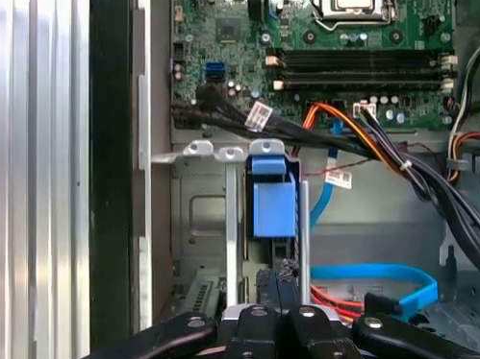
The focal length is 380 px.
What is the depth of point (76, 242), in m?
0.35
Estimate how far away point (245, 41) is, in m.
0.33
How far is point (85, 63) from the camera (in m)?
0.35
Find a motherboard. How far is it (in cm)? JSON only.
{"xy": [309, 2], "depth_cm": 33.1}
